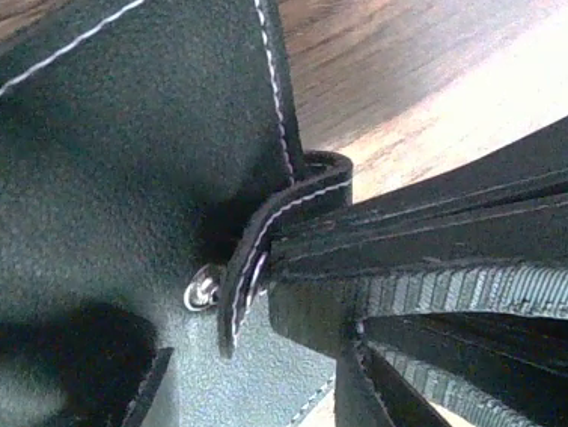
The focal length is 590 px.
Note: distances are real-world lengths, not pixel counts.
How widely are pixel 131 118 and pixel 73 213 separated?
15 millimetres

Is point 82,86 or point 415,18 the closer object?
point 82,86

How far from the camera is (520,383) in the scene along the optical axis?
10.0cm

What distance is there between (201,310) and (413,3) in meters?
0.07

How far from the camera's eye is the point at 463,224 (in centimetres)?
8.4

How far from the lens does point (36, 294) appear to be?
7.9cm

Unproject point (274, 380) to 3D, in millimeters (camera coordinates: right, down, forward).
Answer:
(-2, 34, 124)

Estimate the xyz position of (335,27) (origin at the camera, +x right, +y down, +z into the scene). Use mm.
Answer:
(10, -35, 110)

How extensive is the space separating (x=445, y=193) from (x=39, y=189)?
58mm

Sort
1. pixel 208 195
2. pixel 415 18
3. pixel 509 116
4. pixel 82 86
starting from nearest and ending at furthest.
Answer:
pixel 82 86
pixel 208 195
pixel 415 18
pixel 509 116

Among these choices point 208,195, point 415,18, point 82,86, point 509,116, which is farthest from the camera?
point 509,116

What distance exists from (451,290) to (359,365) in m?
0.02

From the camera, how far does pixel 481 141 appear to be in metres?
0.17

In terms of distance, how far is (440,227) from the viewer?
0.09m

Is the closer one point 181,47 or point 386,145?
point 181,47

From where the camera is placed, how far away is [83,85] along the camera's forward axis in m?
0.07

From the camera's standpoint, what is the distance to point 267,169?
0.323 feet

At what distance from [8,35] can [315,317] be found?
0.06 m

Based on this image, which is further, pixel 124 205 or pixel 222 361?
pixel 222 361

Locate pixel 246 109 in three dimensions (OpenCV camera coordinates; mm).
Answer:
(-6, -16, 91)

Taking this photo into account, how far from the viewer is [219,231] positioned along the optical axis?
96 millimetres

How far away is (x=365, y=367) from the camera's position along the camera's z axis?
0.08m

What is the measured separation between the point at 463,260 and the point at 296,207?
3.0cm
